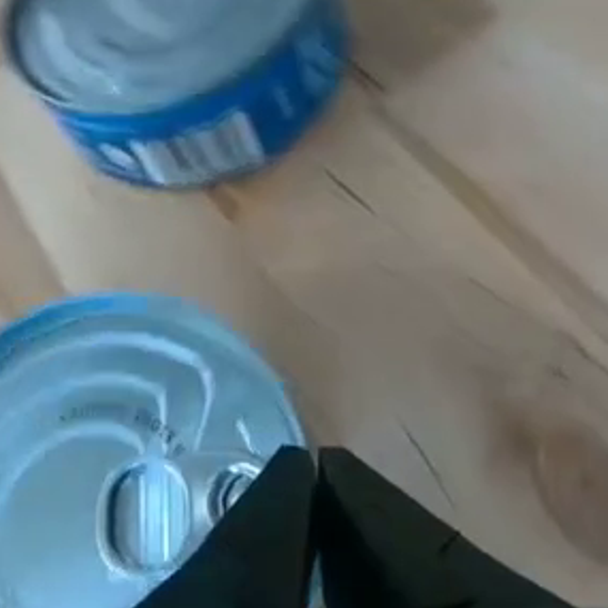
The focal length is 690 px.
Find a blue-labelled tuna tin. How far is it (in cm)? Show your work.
Pixel: (180, 65)
Edge pixels: (26, 80), (338, 80)
Size in the image = 338 - 26 = 312 px
True size ~ 7.7 cm
Depth = focal length * true size / size in the image = 690 * 7.7 / 312 = 17.0 cm
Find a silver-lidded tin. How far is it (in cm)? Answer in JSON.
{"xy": [105, 423], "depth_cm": 12.6}
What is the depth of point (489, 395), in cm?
13.8
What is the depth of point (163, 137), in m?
0.161
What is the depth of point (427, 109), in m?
0.169
